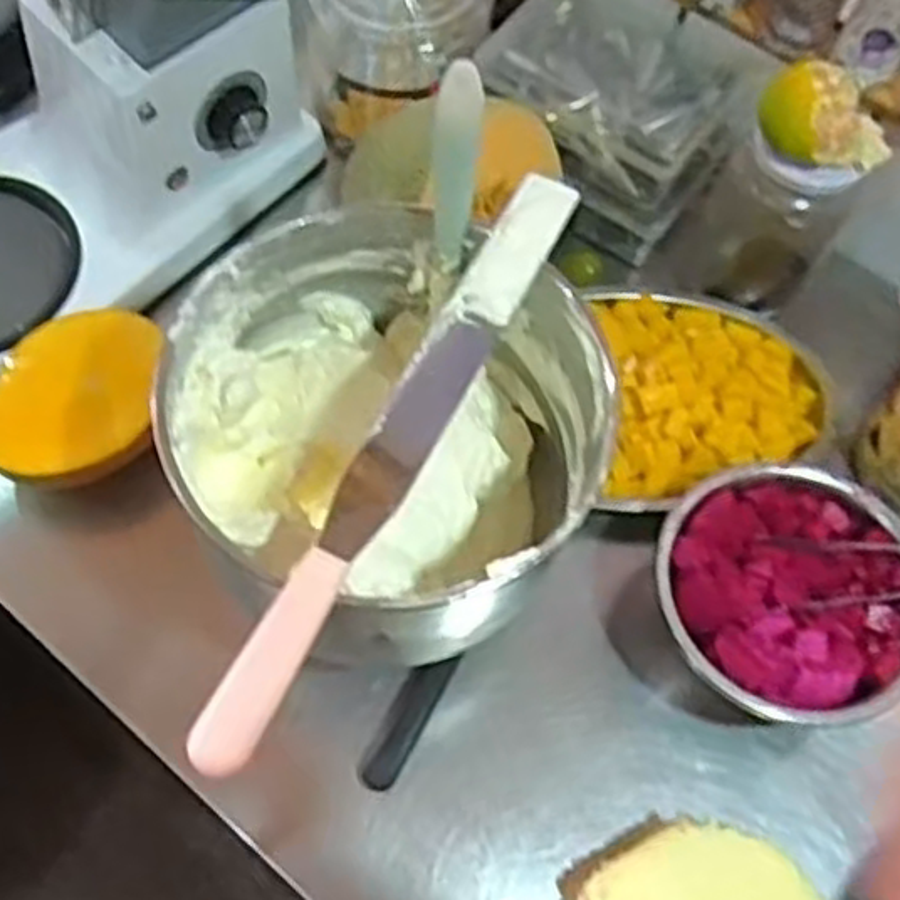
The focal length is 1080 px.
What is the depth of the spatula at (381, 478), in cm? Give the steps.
Endpoints: (555, 182), (200, 774)
Real size ~ 33.1 cm
Size in the image = sqrt((555 - 200)**2 + (774 - 182)**2) = 690 px
Depth = focal length * real size / size in the image = 1080 * 33.1 / 690 = 51.8 cm
